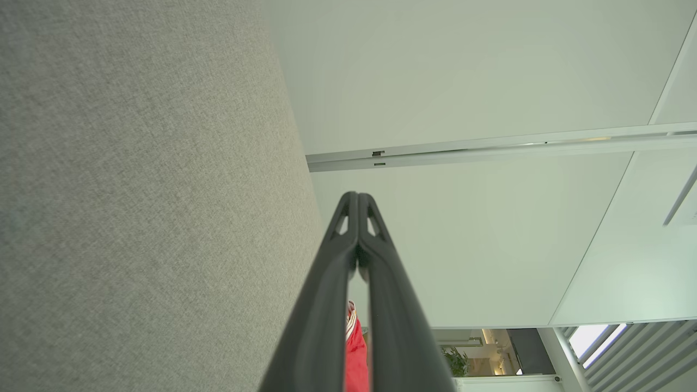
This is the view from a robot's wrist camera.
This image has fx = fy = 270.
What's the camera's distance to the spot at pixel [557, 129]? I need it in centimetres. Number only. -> 60.2
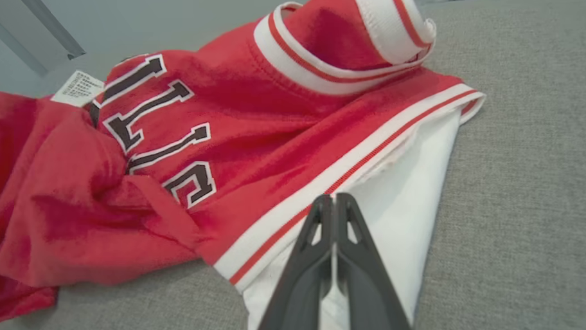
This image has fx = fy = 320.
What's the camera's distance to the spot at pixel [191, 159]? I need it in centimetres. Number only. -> 17.9
